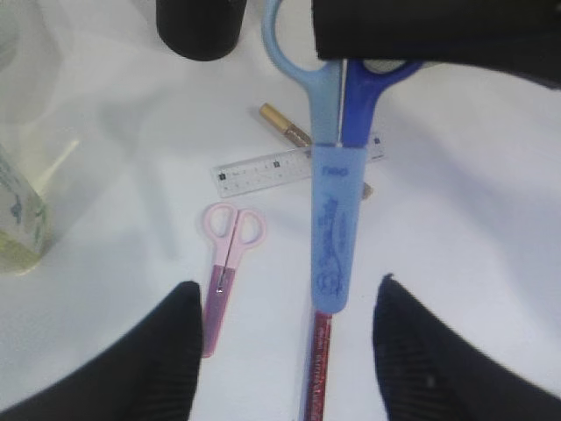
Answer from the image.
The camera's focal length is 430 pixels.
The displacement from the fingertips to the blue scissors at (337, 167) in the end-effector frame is 17 mm right, 28 mm up and 44 mm forward.
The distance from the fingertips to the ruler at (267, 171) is 264 mm.
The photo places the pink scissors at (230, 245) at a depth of 351 mm.
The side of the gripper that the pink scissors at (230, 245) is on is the left.
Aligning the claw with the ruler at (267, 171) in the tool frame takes 16 mm left and 43 mm down.
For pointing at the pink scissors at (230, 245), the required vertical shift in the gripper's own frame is down.
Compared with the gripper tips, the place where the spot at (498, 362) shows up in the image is lower.
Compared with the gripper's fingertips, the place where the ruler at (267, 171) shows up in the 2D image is higher.
